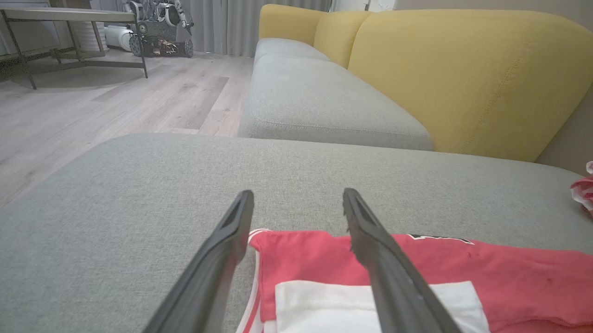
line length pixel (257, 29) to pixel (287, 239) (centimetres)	376.6
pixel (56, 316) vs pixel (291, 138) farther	pixel (291, 138)
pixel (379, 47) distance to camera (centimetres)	113.1
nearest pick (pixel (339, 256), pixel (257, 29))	pixel (339, 256)
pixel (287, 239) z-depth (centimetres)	16.6
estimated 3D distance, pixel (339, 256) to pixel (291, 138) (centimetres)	43.9
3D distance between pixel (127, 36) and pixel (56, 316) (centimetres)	346.7
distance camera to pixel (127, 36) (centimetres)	261.3
